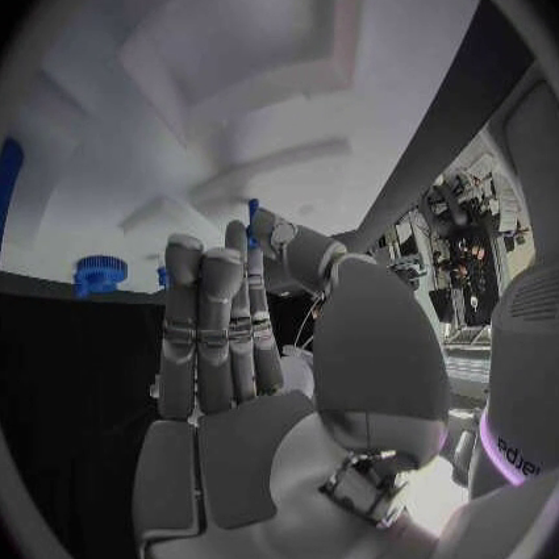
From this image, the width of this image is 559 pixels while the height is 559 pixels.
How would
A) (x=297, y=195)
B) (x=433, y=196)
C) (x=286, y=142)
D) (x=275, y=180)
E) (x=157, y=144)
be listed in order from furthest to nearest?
(x=433, y=196)
(x=297, y=195)
(x=275, y=180)
(x=286, y=142)
(x=157, y=144)

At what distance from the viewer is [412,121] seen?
7.5 cm

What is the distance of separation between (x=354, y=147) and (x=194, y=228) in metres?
0.14

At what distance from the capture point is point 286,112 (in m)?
0.07

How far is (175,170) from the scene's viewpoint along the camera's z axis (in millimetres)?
85

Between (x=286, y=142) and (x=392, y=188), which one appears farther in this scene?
(x=392, y=188)

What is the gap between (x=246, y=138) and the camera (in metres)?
0.08

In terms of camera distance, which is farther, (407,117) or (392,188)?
(392,188)

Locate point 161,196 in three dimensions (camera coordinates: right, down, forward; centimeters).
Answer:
(-8.0, -4.5, 9.9)

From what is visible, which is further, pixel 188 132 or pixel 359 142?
pixel 359 142

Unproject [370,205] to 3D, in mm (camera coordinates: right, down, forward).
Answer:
(104, -69, 180)

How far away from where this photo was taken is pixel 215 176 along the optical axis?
0.330 ft

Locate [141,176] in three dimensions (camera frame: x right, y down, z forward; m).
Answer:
(-0.080, -0.048, 0.078)

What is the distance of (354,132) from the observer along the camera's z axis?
0.283 feet

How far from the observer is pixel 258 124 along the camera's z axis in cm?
7.5

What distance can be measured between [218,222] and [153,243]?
0.07m

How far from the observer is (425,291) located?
222.4 centimetres

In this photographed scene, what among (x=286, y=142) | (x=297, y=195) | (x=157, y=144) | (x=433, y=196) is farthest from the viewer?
(x=433, y=196)

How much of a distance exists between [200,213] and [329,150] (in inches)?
3.99

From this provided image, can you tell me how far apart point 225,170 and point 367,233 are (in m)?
0.26

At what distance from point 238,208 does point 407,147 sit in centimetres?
13.9

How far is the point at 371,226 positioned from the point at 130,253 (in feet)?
1.06

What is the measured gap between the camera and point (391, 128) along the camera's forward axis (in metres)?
0.08
